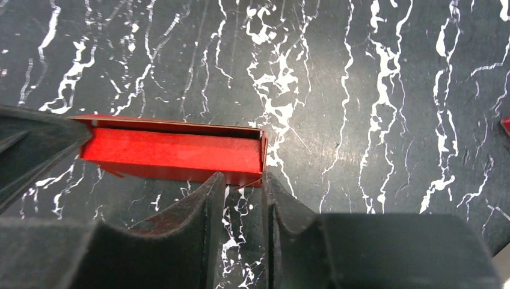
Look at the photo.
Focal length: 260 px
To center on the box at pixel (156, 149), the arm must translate left.
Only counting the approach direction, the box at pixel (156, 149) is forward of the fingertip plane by 0.030 metres.
